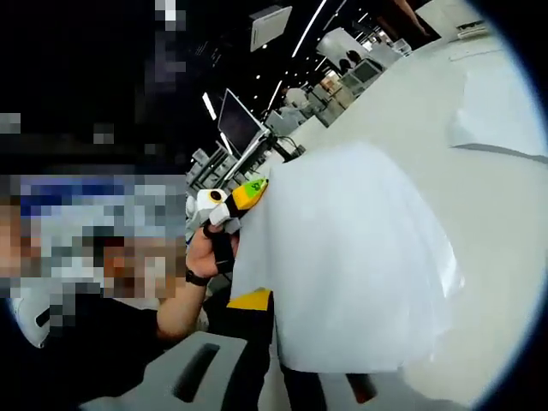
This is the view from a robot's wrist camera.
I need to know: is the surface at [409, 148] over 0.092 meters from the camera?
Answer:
Yep.
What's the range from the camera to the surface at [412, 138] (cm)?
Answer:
14.6 centimeters.
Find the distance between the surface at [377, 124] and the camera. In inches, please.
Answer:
9.8 inches.
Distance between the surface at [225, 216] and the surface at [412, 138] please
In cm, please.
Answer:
25.5 centimeters.
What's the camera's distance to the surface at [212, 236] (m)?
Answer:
0.269 meters.
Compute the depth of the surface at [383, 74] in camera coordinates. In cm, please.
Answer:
53.9 centimeters.
